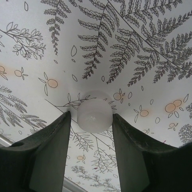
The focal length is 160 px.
(1) Identify whichever of the white bottle cap @ (x=94, y=116) and pixel (x=157, y=20) lies farther from the camera.
Solution: the white bottle cap @ (x=94, y=116)
(2) Say which is more distant from the camera: pixel (x=67, y=31) or pixel (x=104, y=155).
Solution: pixel (x=104, y=155)
(3) Is pixel (x=35, y=82) more than 20 centimetres from where the picture was taken?
Solution: no
